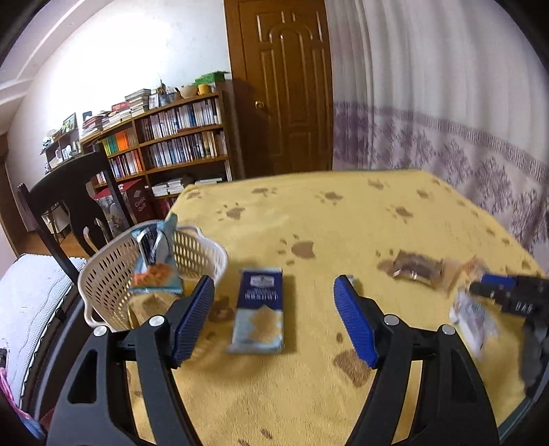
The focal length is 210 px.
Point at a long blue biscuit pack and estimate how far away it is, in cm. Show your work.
Location: (259, 309)
Edge pixels: (235, 311), (283, 311)
Apparent size = 283 − 235 = 48 px
Actual size ≈ 5.4 cm
Depth = focal length × actual size / apparent size = 210 × 5.4 / 48 = 23.6 cm
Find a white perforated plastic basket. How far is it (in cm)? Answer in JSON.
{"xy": [113, 274], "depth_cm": 22.2}
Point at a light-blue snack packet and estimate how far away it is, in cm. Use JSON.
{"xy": [156, 261], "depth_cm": 22.7}
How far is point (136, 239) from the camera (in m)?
0.242
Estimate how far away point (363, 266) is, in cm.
28.8
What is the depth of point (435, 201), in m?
0.420
